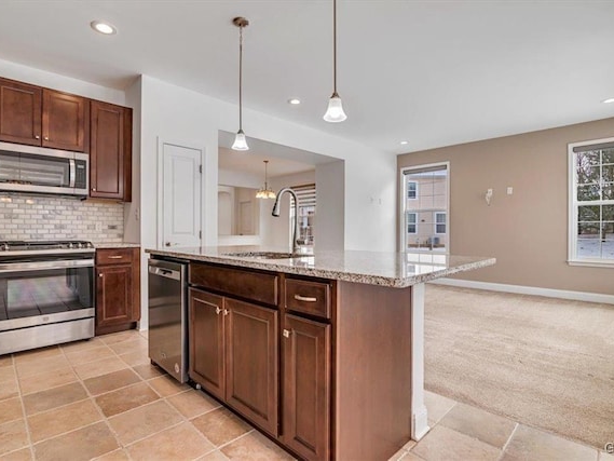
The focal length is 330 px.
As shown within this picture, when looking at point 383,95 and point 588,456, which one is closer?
point 588,456

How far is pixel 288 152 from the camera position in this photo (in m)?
5.34

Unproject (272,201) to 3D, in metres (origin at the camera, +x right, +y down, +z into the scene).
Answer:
(-1.03, -0.86, 9.83)

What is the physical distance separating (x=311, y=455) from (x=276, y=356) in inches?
15.9

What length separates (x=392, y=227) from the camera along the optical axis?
7.04 meters

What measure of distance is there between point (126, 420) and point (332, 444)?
1.22 meters

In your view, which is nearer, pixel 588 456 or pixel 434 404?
pixel 588 456

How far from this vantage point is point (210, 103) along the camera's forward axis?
3.98m

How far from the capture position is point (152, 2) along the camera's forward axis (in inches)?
90.9

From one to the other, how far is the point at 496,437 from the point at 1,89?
4.45 metres

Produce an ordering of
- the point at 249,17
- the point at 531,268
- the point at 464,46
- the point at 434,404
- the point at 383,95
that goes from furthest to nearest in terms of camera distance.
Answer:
the point at 531,268 > the point at 383,95 > the point at 464,46 > the point at 249,17 > the point at 434,404

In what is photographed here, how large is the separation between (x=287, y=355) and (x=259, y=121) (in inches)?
148

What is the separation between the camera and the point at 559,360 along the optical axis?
2.73 meters

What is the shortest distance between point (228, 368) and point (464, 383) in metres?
1.62

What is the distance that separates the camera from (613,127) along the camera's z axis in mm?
4789

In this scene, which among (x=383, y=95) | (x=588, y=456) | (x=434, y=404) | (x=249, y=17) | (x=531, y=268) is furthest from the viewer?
(x=531, y=268)

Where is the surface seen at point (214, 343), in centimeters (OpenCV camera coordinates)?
(-53, 64, 187)

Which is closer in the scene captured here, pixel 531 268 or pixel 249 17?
pixel 249 17

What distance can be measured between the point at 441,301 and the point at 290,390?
404 cm

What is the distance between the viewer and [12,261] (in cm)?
263

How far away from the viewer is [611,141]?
15.7ft

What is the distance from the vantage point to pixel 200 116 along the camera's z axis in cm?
388

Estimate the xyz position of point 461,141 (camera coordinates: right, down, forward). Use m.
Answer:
(2.79, -1.60, 6.11)
